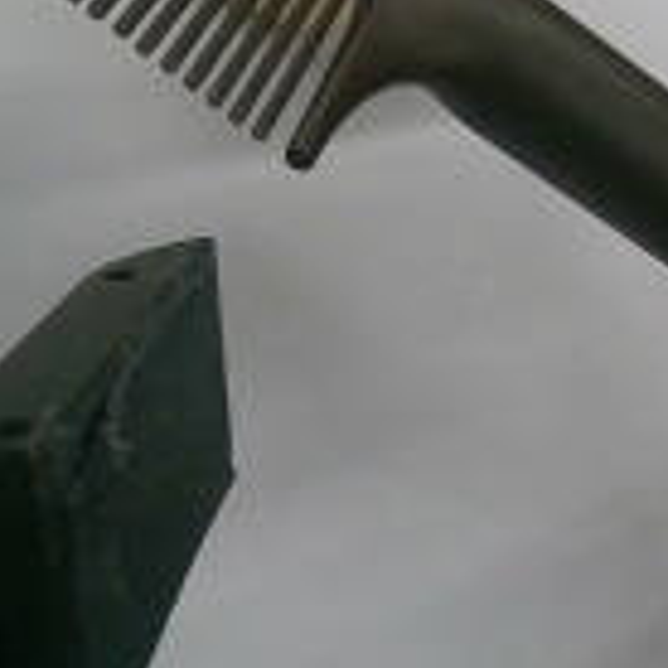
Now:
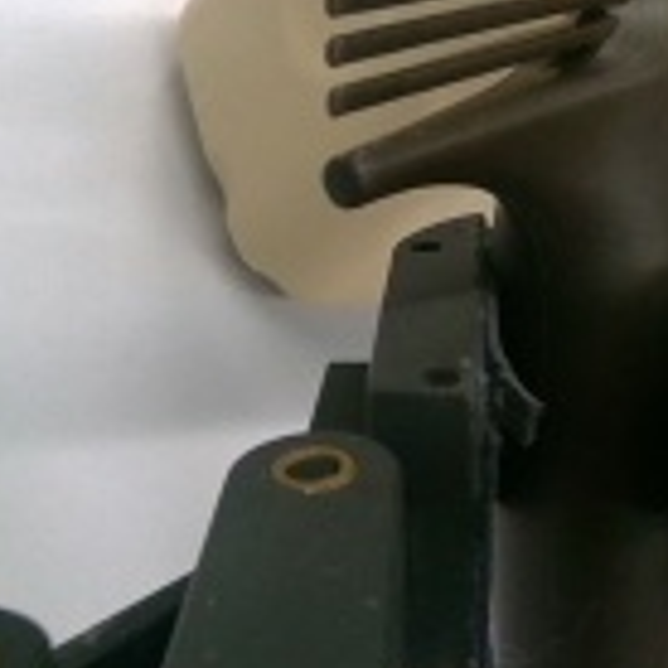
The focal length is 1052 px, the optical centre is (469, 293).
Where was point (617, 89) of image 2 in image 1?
moved
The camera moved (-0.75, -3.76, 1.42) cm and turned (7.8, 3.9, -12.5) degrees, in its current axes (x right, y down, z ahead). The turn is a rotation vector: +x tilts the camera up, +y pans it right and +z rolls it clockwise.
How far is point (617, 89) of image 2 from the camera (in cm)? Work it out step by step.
In image 1: it moved, so can't triangulate
Depth by eye ≈ 8.8 cm
